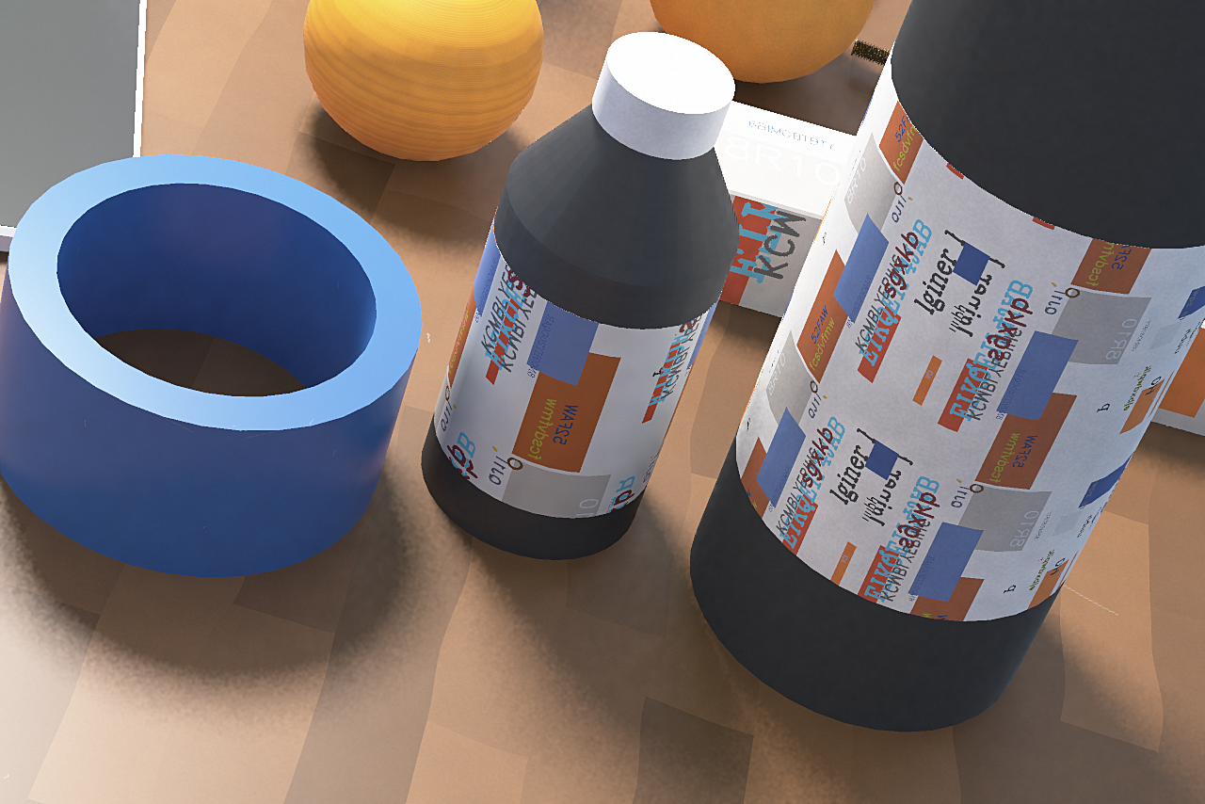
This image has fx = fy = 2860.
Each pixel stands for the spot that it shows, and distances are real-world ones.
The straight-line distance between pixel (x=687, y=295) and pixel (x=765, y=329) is 14 cm.
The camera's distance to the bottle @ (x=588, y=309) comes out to 65 cm.
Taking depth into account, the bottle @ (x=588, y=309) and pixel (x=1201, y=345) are 22 cm apart.
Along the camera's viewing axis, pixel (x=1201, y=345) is 79 cm out.
